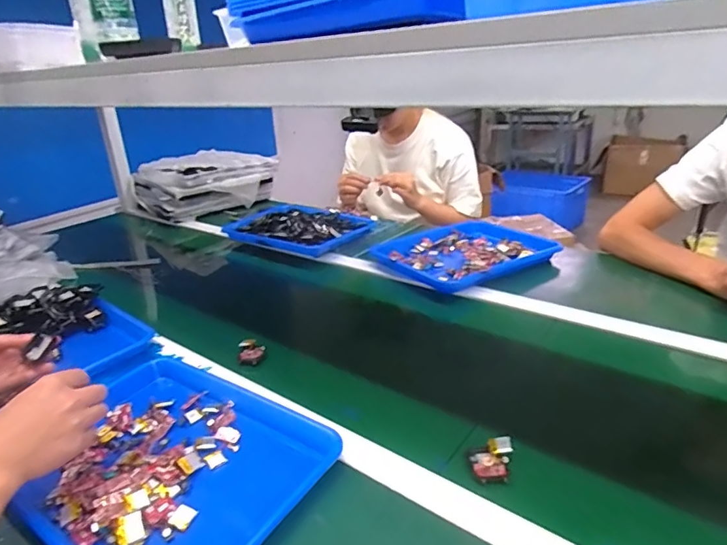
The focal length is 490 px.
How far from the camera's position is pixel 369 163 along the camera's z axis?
54.52 inches

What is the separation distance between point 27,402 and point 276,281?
3.665 ft

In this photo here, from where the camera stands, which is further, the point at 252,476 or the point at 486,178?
the point at 486,178

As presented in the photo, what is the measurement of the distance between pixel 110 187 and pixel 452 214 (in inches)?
50.30

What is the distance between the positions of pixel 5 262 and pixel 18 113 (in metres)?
0.34

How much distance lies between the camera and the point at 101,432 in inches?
21.70

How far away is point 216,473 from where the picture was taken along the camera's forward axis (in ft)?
1.65

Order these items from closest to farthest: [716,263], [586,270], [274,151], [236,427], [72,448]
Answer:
[72,448], [236,427], [716,263], [586,270], [274,151]

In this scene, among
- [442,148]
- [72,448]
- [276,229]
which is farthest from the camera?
[442,148]

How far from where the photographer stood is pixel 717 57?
10.44 inches

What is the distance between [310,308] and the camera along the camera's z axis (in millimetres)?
1632

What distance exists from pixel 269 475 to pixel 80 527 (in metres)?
0.18

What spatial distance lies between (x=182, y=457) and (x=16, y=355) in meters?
0.30

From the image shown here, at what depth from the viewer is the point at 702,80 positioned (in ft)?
0.89

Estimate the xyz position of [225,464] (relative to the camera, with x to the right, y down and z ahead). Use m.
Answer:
(-0.148, 0.205, 0.513)

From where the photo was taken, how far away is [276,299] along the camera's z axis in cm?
160.0

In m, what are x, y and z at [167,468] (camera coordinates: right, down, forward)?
(-0.202, 0.202, 0.490)

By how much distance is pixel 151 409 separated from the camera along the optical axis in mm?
577

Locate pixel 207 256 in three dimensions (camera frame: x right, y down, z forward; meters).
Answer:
(-0.453, -0.047, 1.385)

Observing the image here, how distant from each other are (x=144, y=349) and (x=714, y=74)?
71.9cm

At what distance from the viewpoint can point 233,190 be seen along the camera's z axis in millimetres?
1379

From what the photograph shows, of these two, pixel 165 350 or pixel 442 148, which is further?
pixel 442 148

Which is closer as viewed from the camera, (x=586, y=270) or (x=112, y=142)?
(x=586, y=270)
